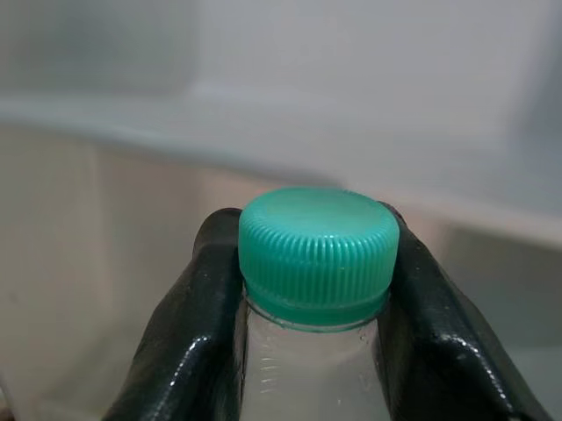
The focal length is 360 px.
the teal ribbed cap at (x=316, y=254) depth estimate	0.058 m
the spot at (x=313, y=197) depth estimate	0.074 m
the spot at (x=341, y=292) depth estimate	0.060 m
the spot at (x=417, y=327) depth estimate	0.057 m
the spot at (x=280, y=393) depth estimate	0.076 m
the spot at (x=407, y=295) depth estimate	0.062 m
